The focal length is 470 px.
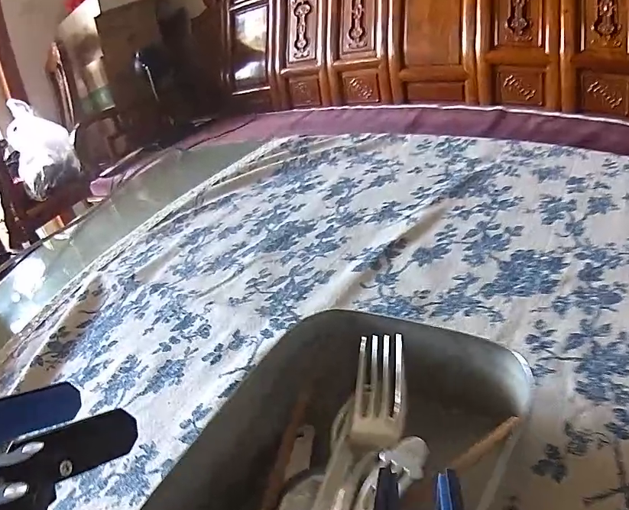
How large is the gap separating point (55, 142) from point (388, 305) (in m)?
1.816

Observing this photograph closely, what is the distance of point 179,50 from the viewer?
1845 millimetres

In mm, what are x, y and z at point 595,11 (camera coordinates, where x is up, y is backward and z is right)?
(645, -890, 613)

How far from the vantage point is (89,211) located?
790mm

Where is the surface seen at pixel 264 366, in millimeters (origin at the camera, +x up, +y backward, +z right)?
(-51, -217, -24)

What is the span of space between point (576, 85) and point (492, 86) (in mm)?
224

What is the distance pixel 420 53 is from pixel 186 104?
96.6 centimetres

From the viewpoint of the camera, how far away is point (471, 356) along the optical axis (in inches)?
7.62

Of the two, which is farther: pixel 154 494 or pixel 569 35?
pixel 569 35

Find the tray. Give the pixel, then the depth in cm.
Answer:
[175, 503], 17.4 cm

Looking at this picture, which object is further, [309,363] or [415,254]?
[415,254]

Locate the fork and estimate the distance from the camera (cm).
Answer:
(377,389), 21.0 cm

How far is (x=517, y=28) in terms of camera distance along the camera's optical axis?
1.034 m

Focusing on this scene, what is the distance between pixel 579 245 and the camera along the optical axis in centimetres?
32.5

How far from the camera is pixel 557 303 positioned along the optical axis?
27.4 centimetres

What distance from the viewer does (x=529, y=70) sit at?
1.049 metres

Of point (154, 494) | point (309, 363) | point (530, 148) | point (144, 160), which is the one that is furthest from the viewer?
point (144, 160)

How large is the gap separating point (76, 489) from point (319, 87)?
1.416 meters

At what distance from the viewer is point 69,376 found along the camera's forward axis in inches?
14.21
